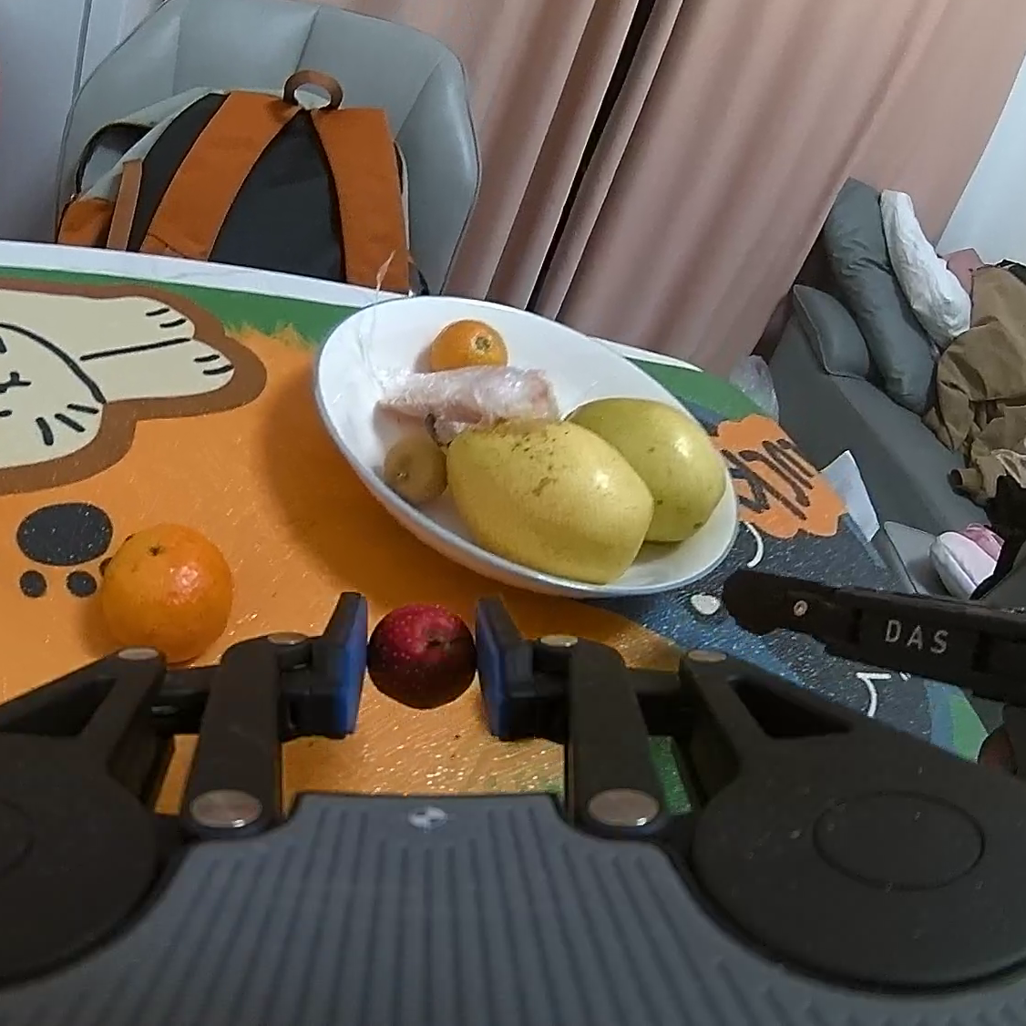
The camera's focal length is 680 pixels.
Question: Going by the photo, to move the yellow-green fruit located at (546, 497) to where the white bowl located at (384, 336) is, would you go right or left?
Answer: Left.

Question: Find the backpack located at (257, 180) in the image. Is the yellow-green fruit located at (546, 497) to the right or left of it?
Answer: Right.

Question: What depth direction, closer to the camera or farther from it, takes the white bowl located at (384, 336) to the red fruit located at (419, 653)?
Answer: Closer.

